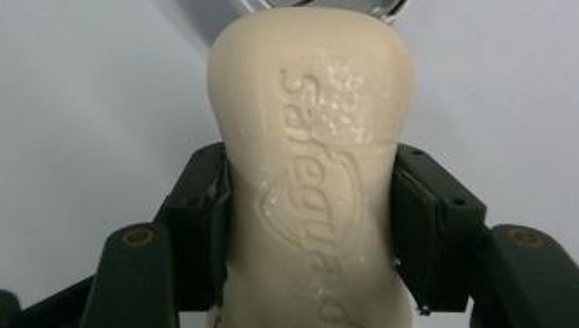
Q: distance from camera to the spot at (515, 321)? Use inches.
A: 2.3
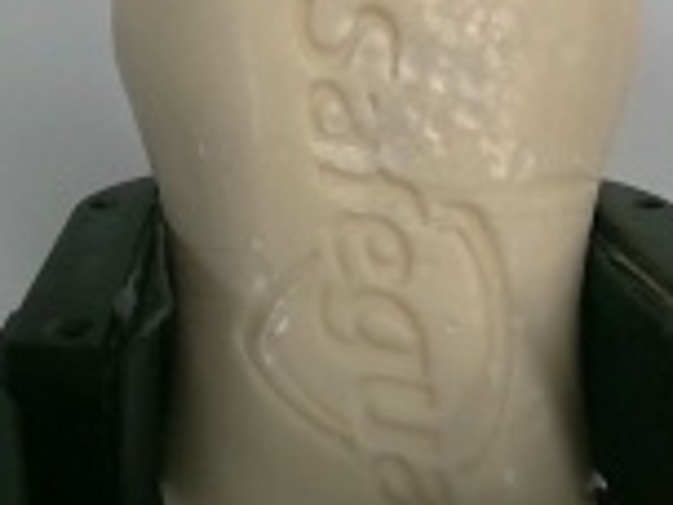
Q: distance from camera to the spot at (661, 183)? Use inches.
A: 7.9
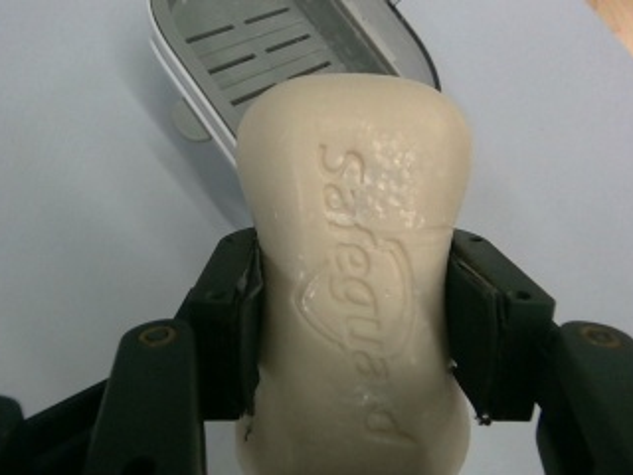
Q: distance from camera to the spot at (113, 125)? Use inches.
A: 7.9
